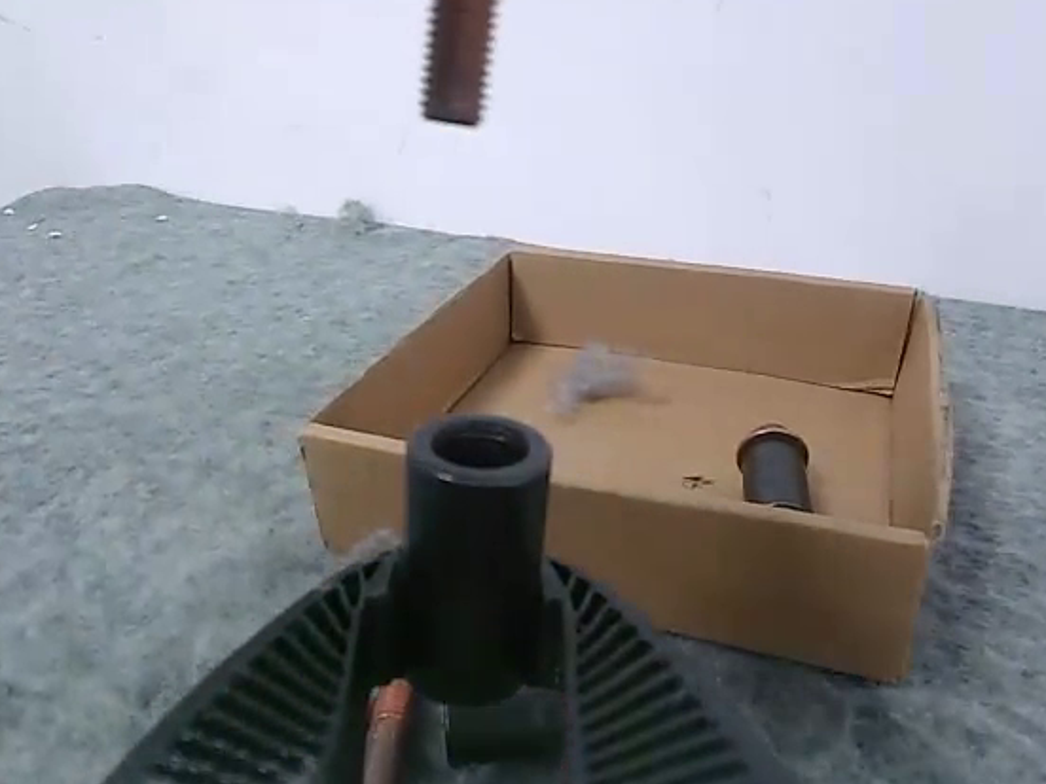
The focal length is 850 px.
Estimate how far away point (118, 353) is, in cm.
37.1
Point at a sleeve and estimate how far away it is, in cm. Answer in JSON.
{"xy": [476, 514], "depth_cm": 10.2}
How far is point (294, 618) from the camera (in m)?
0.10
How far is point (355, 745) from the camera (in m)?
0.10
